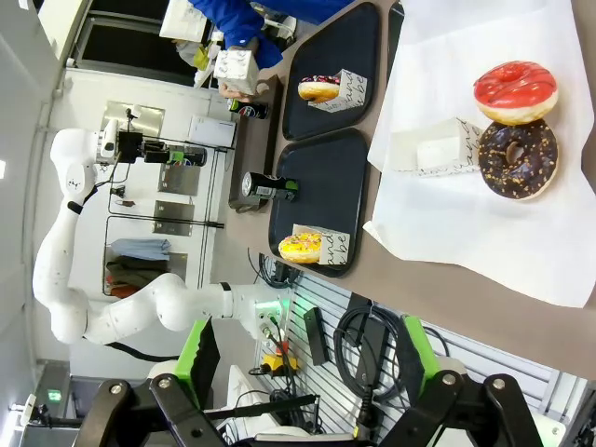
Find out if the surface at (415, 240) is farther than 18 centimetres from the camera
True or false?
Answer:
true
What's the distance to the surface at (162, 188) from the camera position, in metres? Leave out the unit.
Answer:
4.163
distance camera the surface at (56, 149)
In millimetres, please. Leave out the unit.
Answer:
655
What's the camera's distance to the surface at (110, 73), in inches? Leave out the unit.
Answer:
148.8
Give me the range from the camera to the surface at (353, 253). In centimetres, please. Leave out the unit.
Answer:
53.8
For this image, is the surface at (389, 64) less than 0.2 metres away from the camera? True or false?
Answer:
false
